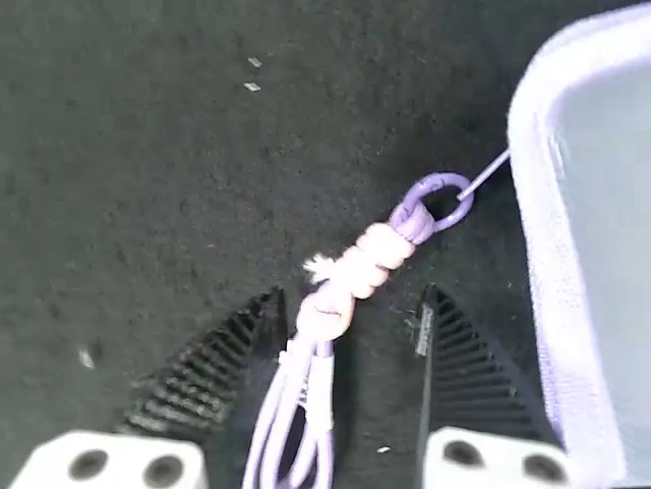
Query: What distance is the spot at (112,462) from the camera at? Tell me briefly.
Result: Approximately 7.3cm.
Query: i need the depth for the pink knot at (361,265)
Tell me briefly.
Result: Somewhere near 16.1cm.
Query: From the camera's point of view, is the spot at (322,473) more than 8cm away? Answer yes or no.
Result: Yes.
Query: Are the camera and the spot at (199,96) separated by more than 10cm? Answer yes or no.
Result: Yes.
